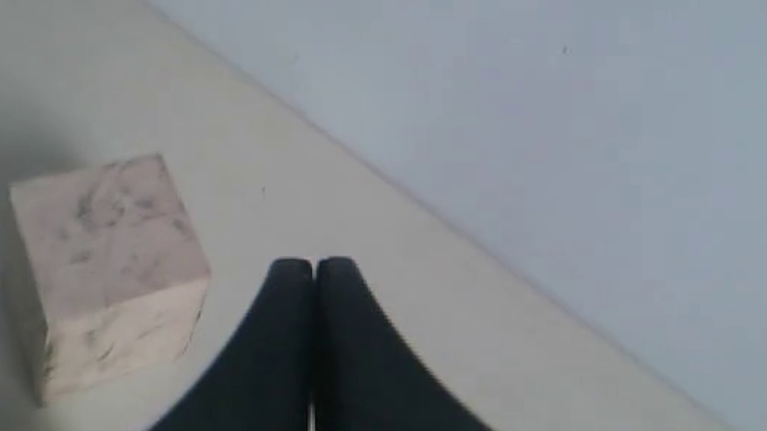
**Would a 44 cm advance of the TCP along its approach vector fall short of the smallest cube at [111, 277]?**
No.

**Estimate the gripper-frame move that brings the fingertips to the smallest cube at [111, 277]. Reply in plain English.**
Move the gripper 8.9 cm to the left, 11.6 cm down and 18.8 cm forward.

